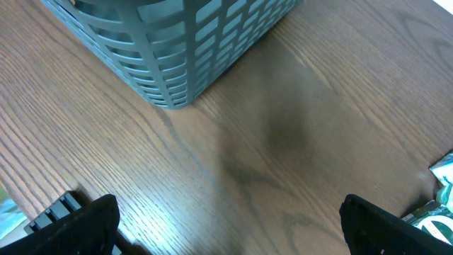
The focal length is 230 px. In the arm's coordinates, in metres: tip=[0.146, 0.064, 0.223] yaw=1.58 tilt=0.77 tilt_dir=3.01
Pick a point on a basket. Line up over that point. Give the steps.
Basket: at (167, 42)
Going straight down, the gripper lands at: (204, 202)
Gap right in the picture ≈ -0.037 m
Gap up in the picture ≈ 0.106 m
Picture right, in the arm's axes = (cos(yaw), sin(yaw)) = (cos(1.58), sin(1.58)) = (-0.009, 1.000)
Picture up, in the arm's axes = (-sin(yaw), cos(yaw)) = (-1.000, -0.009)
Move = gap right × picture right + gap up × picture up = -0.037 × (-0.009, 1.000) + 0.106 × (-1.000, -0.009) = (-0.106, -0.038) m
New position = tip + move = (0.146, 0.064) + (-0.106, -0.038) = (0.040, 0.026) m
Length of the move = √((-0.106)² + (-0.038)²) = 0.113 m
Lined up already (within 0.02 m)? 0.113 ≥ 0.02, so no
